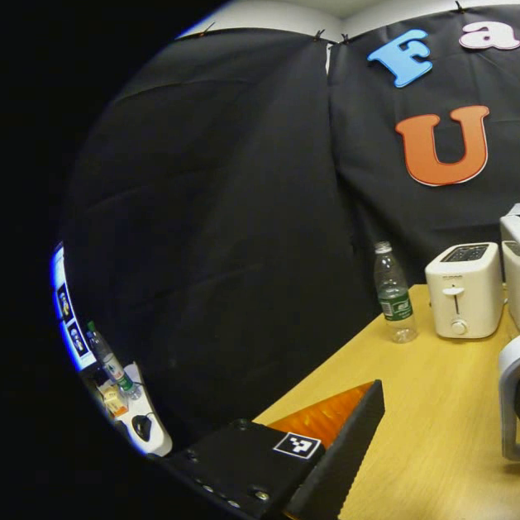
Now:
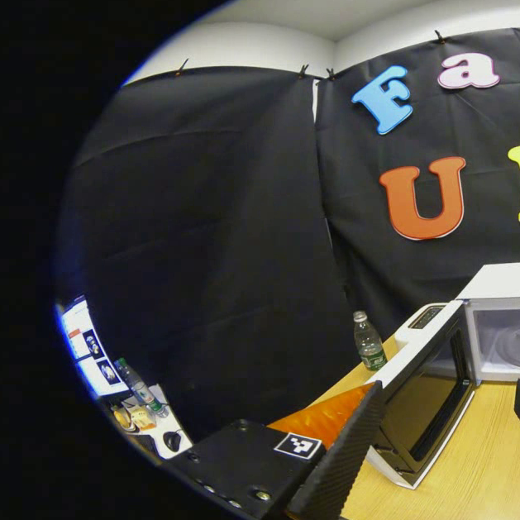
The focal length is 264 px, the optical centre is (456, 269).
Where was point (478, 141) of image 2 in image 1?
[500, 94]
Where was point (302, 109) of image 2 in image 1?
[314, 67]
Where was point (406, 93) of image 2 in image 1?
[426, 52]
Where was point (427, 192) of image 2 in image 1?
[448, 138]
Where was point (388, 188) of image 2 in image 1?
[404, 135]
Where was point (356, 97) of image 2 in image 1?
[372, 55]
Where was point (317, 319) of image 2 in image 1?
[318, 278]
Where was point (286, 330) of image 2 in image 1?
[282, 290]
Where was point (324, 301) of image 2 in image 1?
[327, 257]
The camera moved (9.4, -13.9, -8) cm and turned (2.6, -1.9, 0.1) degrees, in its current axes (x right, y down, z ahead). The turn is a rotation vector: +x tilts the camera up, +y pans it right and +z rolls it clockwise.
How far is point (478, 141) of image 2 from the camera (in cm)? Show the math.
In image 1: (500, 94)
Lens distortion: too large to triangulate
Depth ≈ 77.1 cm
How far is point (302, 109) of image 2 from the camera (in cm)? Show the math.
In image 1: (314, 67)
Lens distortion: too large to triangulate
Depth ≈ 74.6 cm
